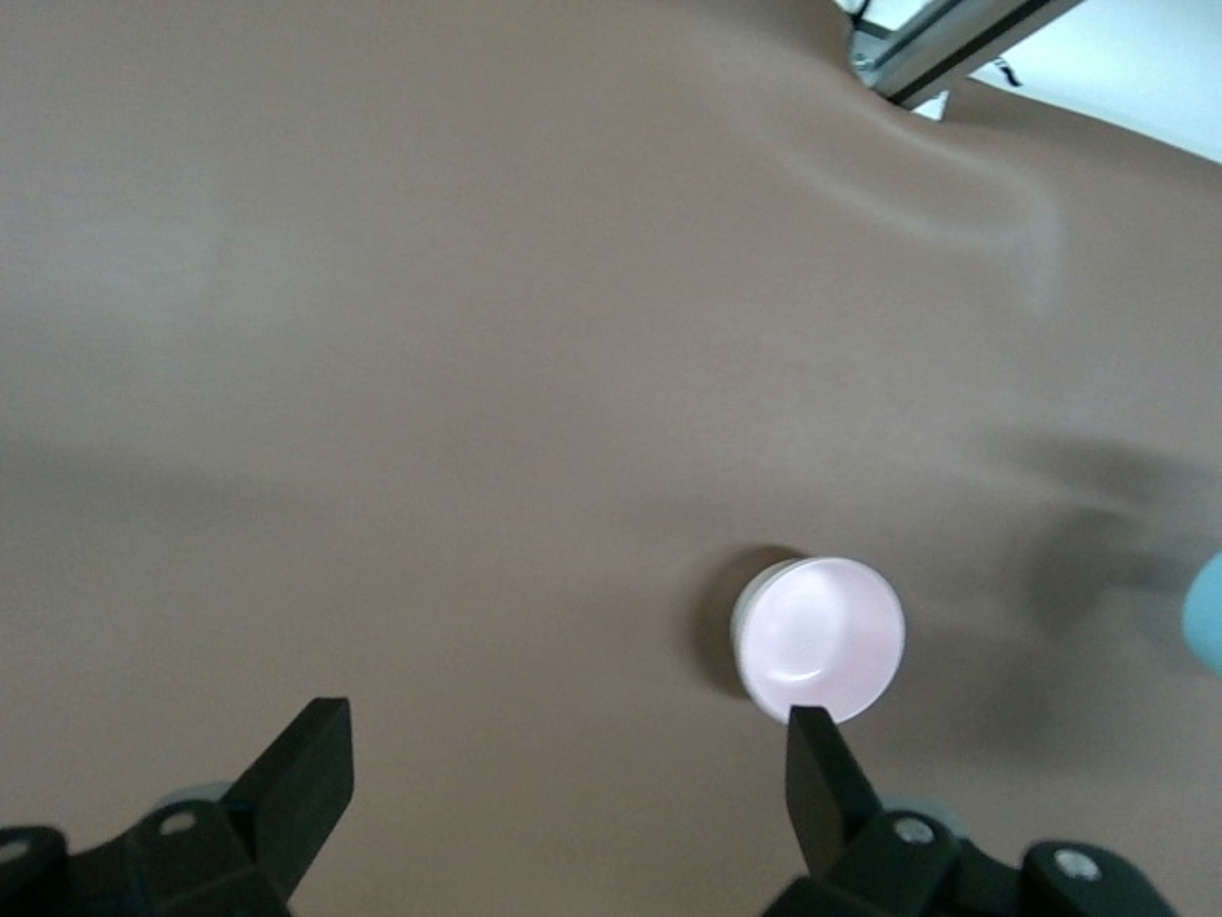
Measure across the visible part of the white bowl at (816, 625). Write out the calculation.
Physical size ≈ 12.6 cm
Edge pixels: (734, 639), (904, 639)
Size in pixels = 904 - 734 = 170 px
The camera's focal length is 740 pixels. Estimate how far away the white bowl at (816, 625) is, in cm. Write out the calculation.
Depth = focal length * physical size / size in pixels = 740 * 12.6 / 170 = 54.8 cm
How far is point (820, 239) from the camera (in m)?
0.53
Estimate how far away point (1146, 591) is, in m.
0.61
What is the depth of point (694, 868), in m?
0.56
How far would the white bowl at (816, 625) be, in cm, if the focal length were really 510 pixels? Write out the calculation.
Depth = focal length * physical size / size in pixels = 510 * 12.6 / 170 = 37.8 cm
